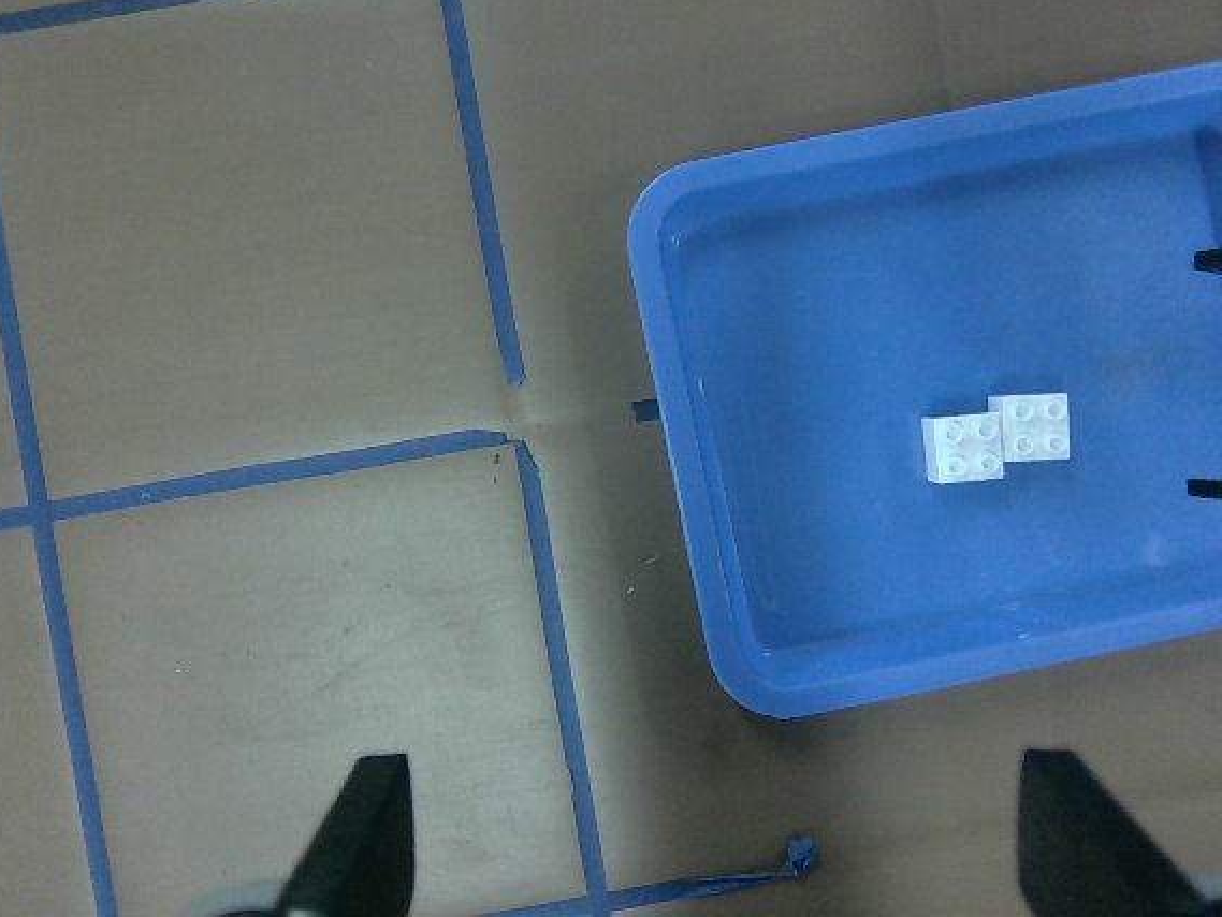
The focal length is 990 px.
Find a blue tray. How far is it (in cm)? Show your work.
Position in the image: (855, 284)
Endpoints: (956, 113), (1063, 661)
Apparent span = √((1063 - 956)² + (661 - 113)²) = 558 px
Real span ≈ 26.5 cm
Distance from the camera = focal length · real span / apparent span = 990 · 26.5 / 558 = 47.0 cm
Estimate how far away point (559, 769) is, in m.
0.49
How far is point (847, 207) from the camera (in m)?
0.50
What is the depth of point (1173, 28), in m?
0.50
